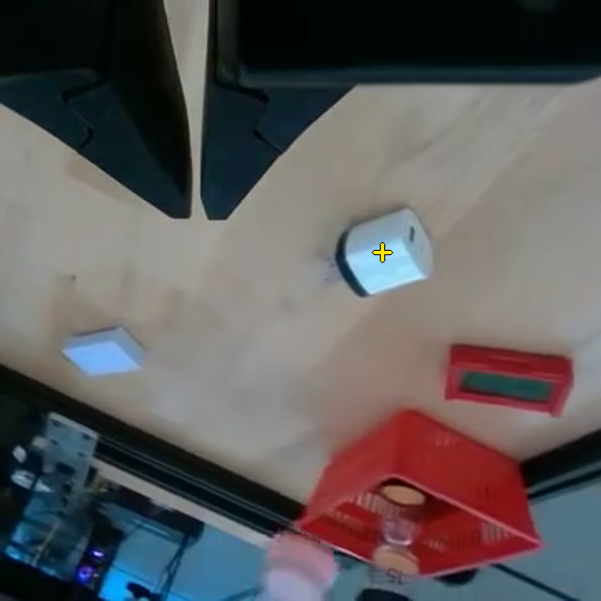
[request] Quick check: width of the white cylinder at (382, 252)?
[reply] 4.3 cm.
